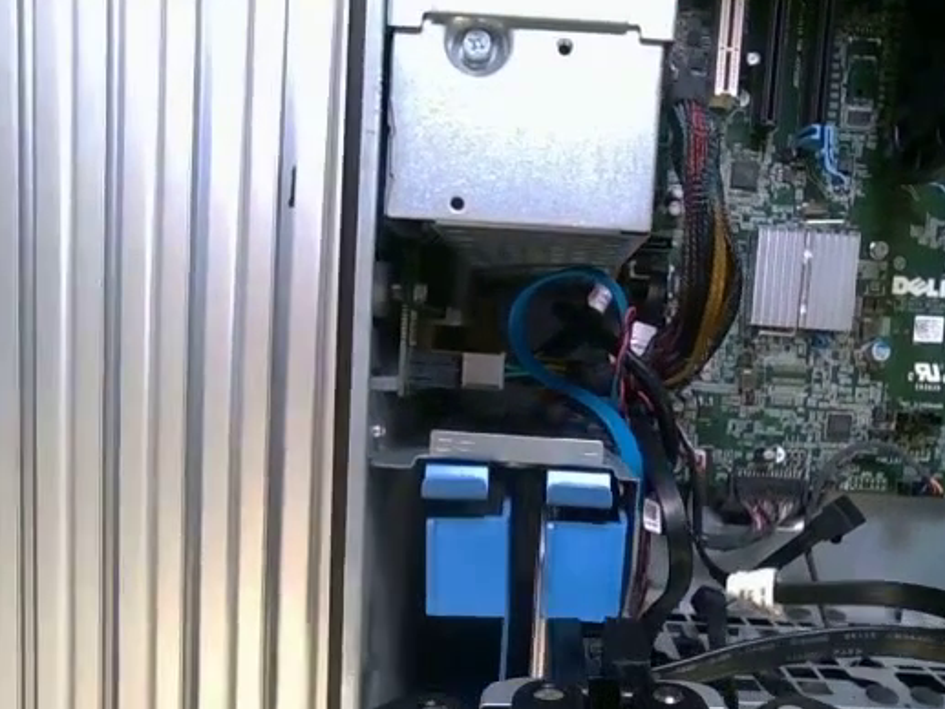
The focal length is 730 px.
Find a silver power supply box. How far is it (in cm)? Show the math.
Pixel: (523, 103)
Edge pixels: (390, 123), (658, 123)
Span in pixels = 658 - 390 = 268 px
Real span ≈ 6.2 cm
Depth = focal length * real span / span in pixels = 730 * 6.2 / 268 = 16.9 cm
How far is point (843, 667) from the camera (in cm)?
28.1
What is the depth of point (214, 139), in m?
0.327
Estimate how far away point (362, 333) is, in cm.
16.7
